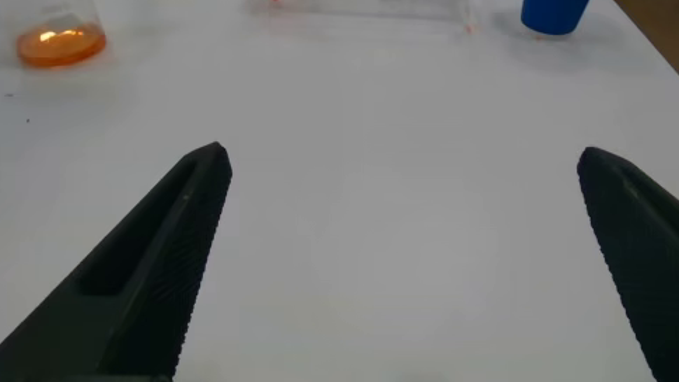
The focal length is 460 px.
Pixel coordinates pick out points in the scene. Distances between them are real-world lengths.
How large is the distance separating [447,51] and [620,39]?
198mm

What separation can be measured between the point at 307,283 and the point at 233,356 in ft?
0.179

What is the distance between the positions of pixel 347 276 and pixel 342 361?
0.165 feet

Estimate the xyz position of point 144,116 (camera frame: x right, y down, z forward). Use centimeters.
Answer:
(-15.5, -5.9, 37.2)

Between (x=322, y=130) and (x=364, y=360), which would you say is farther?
(x=322, y=130)

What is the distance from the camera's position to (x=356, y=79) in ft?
1.350

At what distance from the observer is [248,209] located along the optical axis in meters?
0.302

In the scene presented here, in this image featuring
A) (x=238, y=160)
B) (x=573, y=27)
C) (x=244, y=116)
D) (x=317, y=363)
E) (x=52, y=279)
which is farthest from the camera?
(x=573, y=27)

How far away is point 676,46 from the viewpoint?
1.934 m

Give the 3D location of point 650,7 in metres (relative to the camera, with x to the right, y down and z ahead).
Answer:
(1.633, -0.963, 2.239)

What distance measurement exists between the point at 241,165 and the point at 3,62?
0.273 meters

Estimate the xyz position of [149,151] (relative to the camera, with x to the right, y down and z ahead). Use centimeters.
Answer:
(-13.9, -2.9, 34.2)

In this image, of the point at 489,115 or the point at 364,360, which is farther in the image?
the point at 489,115

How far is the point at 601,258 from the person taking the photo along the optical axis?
271mm

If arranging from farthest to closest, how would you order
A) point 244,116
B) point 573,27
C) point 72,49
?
point 573,27, point 72,49, point 244,116

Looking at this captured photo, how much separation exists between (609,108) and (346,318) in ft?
0.994

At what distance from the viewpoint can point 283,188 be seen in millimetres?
314

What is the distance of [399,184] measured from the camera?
1.040 ft

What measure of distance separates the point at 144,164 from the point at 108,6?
11.11 inches

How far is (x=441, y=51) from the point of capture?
1.467ft

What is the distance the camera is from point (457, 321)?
0.245 meters

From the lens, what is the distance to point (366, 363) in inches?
9.07

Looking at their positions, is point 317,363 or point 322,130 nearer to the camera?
point 317,363
